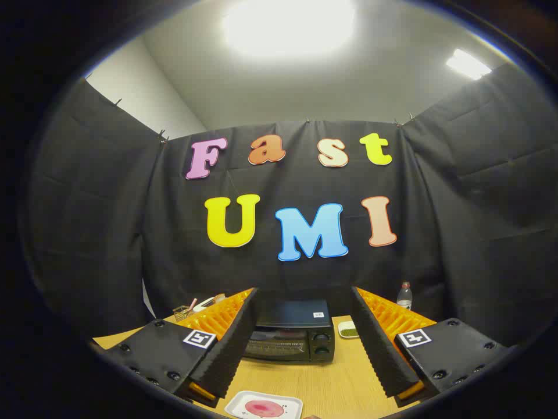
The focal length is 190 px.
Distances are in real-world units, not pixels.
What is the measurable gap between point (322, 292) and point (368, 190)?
63.8cm

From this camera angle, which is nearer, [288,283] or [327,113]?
[288,283]

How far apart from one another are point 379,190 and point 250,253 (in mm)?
762

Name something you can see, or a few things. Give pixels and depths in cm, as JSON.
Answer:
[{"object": "small black toaster oven", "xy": [292, 337], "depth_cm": 35.8}]

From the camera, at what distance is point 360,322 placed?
0.10 meters

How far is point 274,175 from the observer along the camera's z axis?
96.2 centimetres

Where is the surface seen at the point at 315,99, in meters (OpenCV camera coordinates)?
(0.383, -1.558, 1.903)

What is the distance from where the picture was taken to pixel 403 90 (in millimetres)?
1470

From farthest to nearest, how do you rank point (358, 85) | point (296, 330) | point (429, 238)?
1. point (358, 85)
2. point (429, 238)
3. point (296, 330)

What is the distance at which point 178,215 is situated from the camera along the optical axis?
93.9cm

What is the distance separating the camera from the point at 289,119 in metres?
2.20

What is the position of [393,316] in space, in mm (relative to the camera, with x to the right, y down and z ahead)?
(65, 74, 77)

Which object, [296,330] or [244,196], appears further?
[244,196]

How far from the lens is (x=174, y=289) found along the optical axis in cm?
82.0

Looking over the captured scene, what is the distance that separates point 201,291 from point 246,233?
0.44 metres

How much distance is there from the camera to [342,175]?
929 millimetres

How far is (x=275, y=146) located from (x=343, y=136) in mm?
413

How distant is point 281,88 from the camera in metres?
1.81
